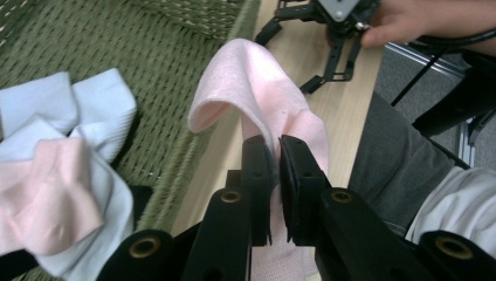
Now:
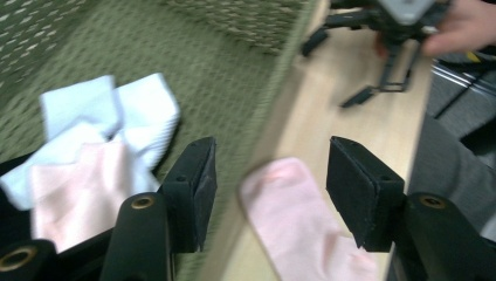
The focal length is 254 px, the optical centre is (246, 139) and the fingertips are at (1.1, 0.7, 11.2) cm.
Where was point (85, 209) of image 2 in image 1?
[44, 201]
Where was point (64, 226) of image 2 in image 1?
[24, 218]
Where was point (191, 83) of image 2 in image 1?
[149, 77]
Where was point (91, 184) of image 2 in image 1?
[49, 178]
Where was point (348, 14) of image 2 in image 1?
[296, 7]
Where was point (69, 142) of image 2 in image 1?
[26, 139]
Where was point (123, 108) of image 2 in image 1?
[79, 104]
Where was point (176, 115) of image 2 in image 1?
[132, 109]
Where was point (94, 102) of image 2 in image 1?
[49, 99]
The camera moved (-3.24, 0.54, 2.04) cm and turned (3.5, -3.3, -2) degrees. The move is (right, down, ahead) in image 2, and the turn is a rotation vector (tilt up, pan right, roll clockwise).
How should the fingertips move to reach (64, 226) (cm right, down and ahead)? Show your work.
In image 1: (24, 218)
Lens distortion: small
With the camera's turn undone = (24, 218) rotated by (-3.5, 3.3, 2) degrees = (42, 224)
Disparity in x = 42 - 64 = -22 px
Pixels from centre = 42 - 246 = -204 px
Depth = (focal length · move right - pixels from centre · move ahead) / disparity = (254 · (-3.24) - (-204) · 2.04) / (-22) = (-822.96 - (-416.16)) / (-22) = -406.8 / (-22) = 18.5 cm
Right of the camera ≈ -13.4 cm
Down from the camera ≈ 6.4 cm
From the fingertips = (right, down, depth) - fingertips = (-13.4, 6.4, 18.5) - (1.1, 0.7, 11.2) = (-14.5, 5.7, 7.3) cm
If I closed now, would that point be between the fingertips? no
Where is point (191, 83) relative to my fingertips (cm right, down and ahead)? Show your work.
In image 1: (149, 77)
Lens distortion: small
With the camera's turn undone = (149, 77) rotated by (-3.5, 3.3, 2) degrees = (168, 91)
Disparity in x = 168 - 191 = -23 px
Pixels from centre = 168 - 246 = -78 px
Depth = (focal length · move right - pixels from centre · move ahead) / disparity = (254 · (-3.24) - (-78) · 2.04) / (-23) = (-822.96 - (-159.12)) / (-23) = -663.84 / (-23) = 28.9 cm
Right of the camera = (x - centre x) · depth / focal length = (191 - 246) · 28.9 / 254 = -6.3 cm
Down from the camera = (y - centre y) · depth / focal length = (83 - 139) · 28.9 / 254 = -6.4 cm
From the fingertips = (right, down, depth) - fingertips = (-6.3, -6.4, 28.9) - (1.1, 0.7, 11.2) = (-7.4, -7.1, 17.7) cm
If I closed now, would that point be between the fingertips? no
